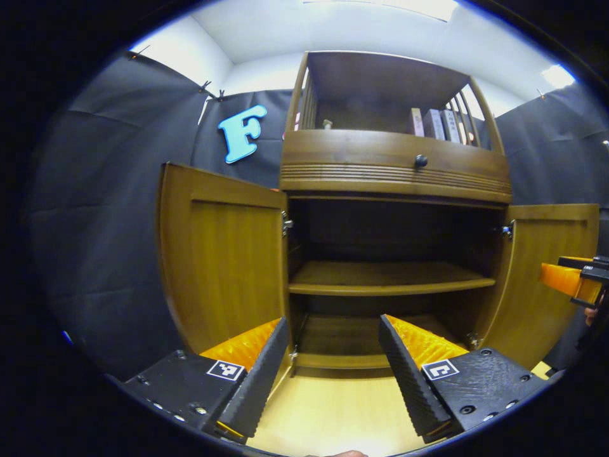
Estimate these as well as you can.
[request] At what distance from the camera does the spot at pixel <413, 365> appear?
[reply] Approx. 61mm
[request] At what distance from the camera does the spot at pixel <259, 364> appear?
[reply] Approx. 75mm
[request] At what distance from the camera does the spot at pixel <235, 162> appear?
[reply] Approx. 708mm
[request] At what distance from the camera does the spot at pixel <187, 136> appear?
[reply] Approx. 692mm
[request] At what distance from the camera does the spot at pixel <222, 170> appear?
[reply] Approx. 707mm
